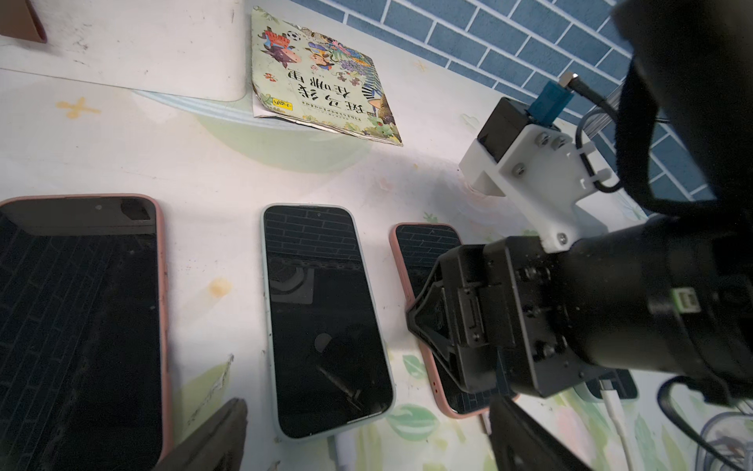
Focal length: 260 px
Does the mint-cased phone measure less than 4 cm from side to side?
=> no
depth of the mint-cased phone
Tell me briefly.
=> Roughly 17.4 cm from the viewpoint.
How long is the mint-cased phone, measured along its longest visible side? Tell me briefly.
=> Approximately 14.6 cm.
